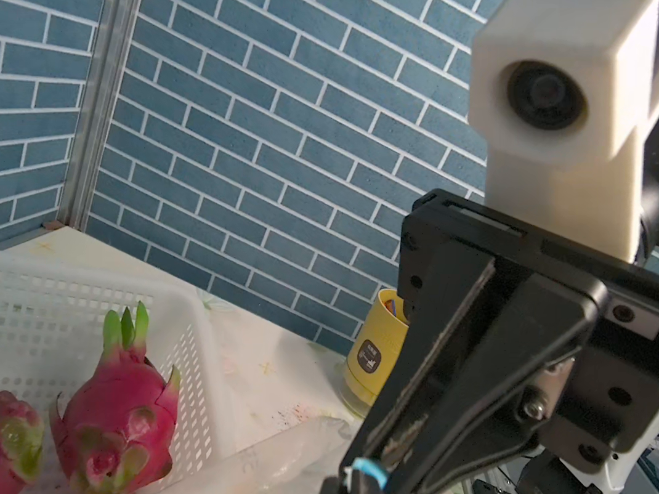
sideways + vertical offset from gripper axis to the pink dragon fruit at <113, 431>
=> Go 17.7 cm to the left and 16.9 cm down.
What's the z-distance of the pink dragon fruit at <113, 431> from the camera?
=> About 31.1 cm from the camera.
